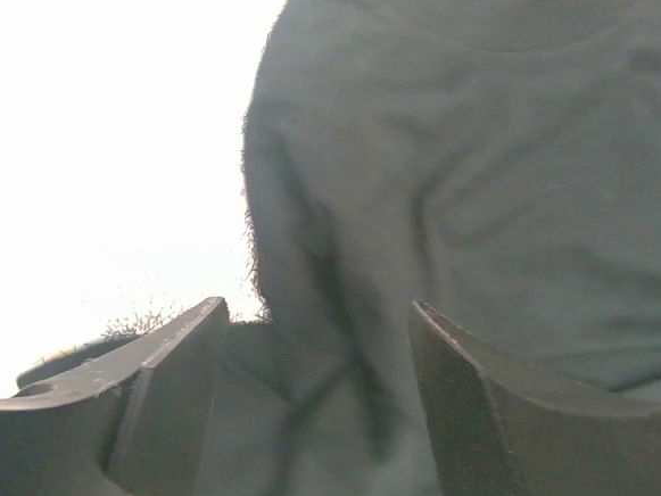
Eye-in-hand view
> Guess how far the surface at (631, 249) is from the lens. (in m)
0.232
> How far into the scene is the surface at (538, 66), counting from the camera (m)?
0.208
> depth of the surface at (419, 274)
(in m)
0.209
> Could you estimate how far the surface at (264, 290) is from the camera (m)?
0.199
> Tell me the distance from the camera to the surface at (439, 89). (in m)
0.201
